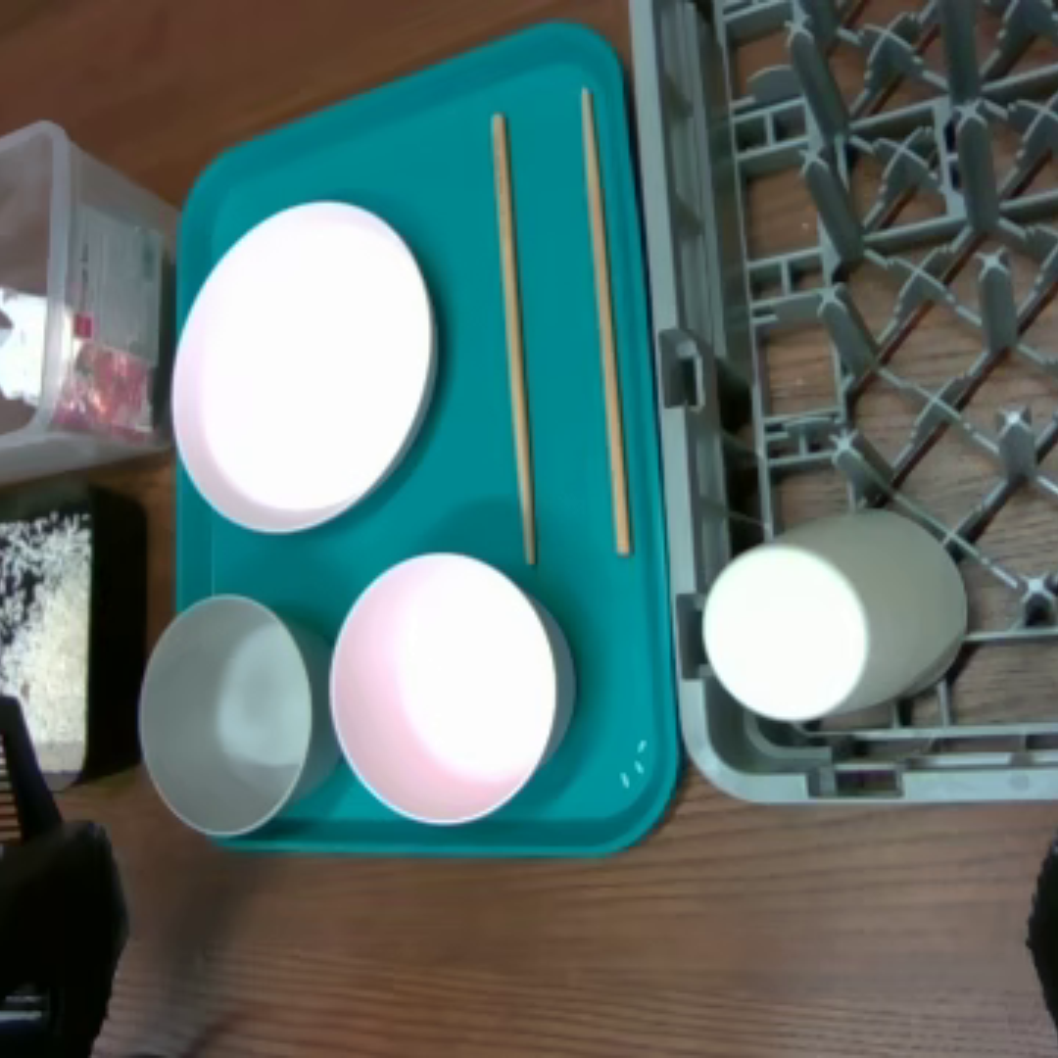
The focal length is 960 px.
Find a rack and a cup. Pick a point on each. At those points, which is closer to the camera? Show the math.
Rack: pixel (1053, 354), depth ≈ 36.9 cm
Cup: pixel (818, 624), depth ≈ 29.6 cm
Depths: 29.6 < 36.9
Closer: cup
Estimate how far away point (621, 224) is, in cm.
46.2
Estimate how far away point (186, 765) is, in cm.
50.3
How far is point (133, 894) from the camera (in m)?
0.56
